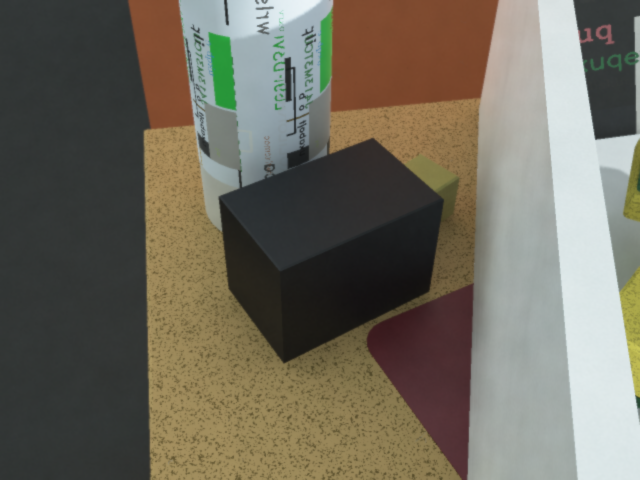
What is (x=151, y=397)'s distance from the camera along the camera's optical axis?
363 mm

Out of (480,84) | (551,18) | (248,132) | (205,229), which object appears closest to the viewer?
(551,18)

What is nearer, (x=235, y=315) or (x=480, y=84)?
(x=235, y=315)

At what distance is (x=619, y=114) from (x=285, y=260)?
0.576ft

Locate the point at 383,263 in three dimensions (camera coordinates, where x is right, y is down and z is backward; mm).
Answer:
(31, 12, -371)

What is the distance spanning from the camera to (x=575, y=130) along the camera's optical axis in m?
0.232

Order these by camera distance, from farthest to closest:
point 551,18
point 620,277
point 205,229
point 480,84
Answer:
point 480,84 > point 205,229 > point 620,277 > point 551,18

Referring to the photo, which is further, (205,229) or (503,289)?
(205,229)

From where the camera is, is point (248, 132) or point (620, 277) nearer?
point (248, 132)

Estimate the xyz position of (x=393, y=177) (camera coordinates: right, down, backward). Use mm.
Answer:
(37, -31, -377)

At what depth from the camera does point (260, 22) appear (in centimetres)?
34.4

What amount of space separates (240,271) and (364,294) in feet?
0.208

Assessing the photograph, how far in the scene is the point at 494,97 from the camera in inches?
16.98

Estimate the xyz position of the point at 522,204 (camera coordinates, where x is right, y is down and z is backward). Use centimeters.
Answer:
(7.2, -1.3, -26.8)

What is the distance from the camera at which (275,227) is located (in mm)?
350

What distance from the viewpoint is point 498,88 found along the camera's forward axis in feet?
1.357

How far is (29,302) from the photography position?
1249mm

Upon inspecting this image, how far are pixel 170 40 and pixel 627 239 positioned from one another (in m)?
0.432

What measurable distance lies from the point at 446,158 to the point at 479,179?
4.2 centimetres

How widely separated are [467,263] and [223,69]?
174 mm

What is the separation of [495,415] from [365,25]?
0.507 metres

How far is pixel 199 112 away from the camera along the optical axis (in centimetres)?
39.7

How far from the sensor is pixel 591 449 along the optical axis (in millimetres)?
152
